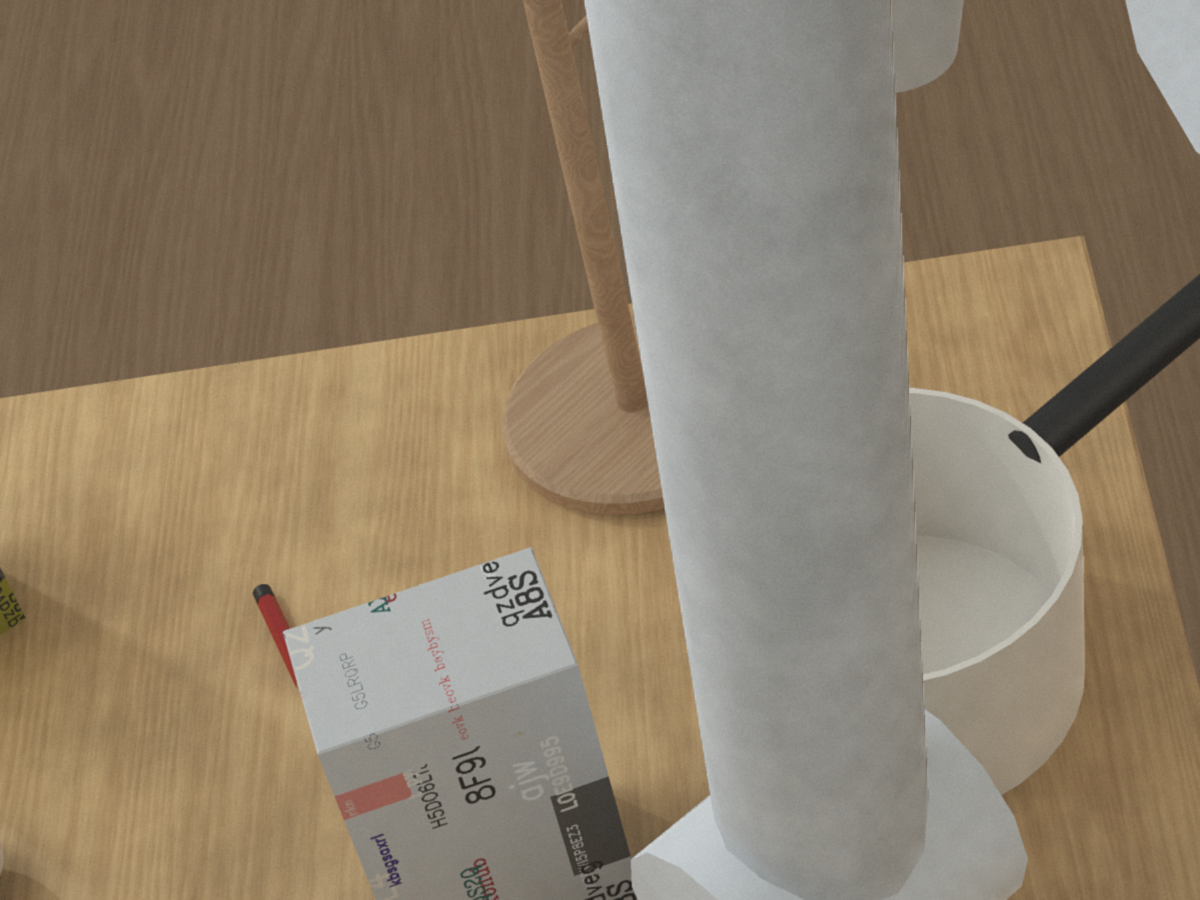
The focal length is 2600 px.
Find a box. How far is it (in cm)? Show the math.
Pixel: (463, 741)
Edge pixels: (334, 794), (592, 721)
Size in pixels = sqrt((592 - 334)^2 + (794 - 721)^2) = 268 px
Real size ≈ 10.3 cm
Distance = focal length * real size / size in pixels = 2600 * 10.3 / 268 = 99.9 cm
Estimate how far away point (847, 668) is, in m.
0.82
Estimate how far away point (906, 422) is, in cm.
77.4
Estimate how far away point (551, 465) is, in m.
1.27
